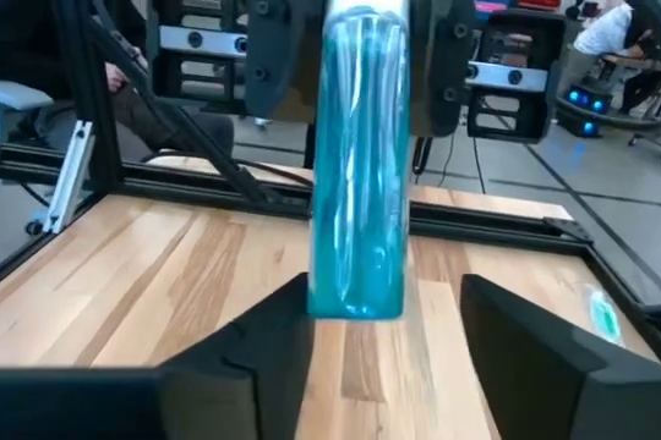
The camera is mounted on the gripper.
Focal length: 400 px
**Question:** In the wrist camera image, what side-to-side and up-down translation aligns the tool tip with the bottle seen at x=360, y=190? Tell me briefly.
**Answer:** 0.9 cm left and 3.3 cm up.

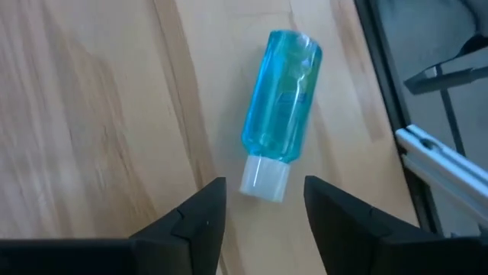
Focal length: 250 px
**Question:** In the wrist camera image, what side-to-side and up-down translation aligns the tool tip with the small blue bottle seen at x=275, y=125? Tell me briefly.
**Answer:** 0.5 cm right and 2.0 cm up.

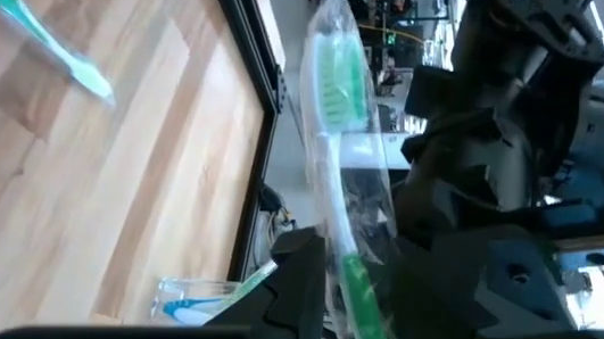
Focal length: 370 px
**Question:** In the wrist camera image, what side-to-side and up-down translation aligns the tool tip with the green-bristled toothbrush seen at x=13, y=11? Tell me briefly.
**Answer:** 18.5 cm left and 7.6 cm up.

